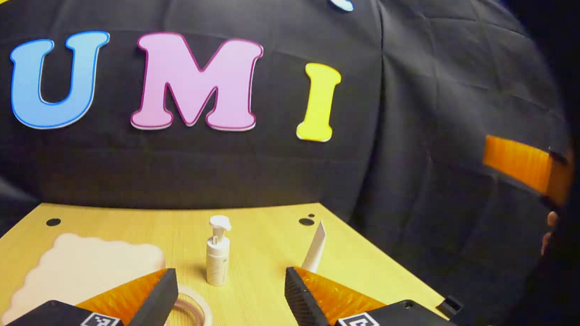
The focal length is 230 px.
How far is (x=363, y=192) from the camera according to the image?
103.1 cm

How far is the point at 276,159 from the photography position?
2.491 ft

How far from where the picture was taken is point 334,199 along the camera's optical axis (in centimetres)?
96.0

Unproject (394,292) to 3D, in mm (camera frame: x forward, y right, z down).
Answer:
(430, 281, 347)

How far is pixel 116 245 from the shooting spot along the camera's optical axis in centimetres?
28.5

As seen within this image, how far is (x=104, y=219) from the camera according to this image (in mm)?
511

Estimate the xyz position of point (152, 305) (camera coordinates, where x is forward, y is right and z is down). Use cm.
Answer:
(7.5, -6.2, 8.0)

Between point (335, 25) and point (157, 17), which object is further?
point (335, 25)

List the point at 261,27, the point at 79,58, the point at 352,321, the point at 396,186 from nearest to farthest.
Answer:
1. the point at 352,321
2. the point at 79,58
3. the point at 261,27
4. the point at 396,186

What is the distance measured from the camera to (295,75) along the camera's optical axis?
699mm

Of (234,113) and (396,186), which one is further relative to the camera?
(396,186)

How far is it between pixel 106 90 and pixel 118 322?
62.3cm

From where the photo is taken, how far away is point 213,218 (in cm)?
38.5

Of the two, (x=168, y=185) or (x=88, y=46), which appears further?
(x=168, y=185)

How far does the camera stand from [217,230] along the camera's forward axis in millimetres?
376

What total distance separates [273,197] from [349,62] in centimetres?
66.7

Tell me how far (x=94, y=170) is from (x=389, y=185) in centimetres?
112.0

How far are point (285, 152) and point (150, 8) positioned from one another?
26.66 inches

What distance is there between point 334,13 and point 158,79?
28.88 inches

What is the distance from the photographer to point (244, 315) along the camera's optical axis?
33.4 centimetres

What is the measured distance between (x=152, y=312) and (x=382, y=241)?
1073 mm

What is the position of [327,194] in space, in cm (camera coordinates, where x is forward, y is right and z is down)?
(93.1, 15.9, 14.4)

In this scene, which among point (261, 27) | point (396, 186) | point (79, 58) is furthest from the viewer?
point (396, 186)
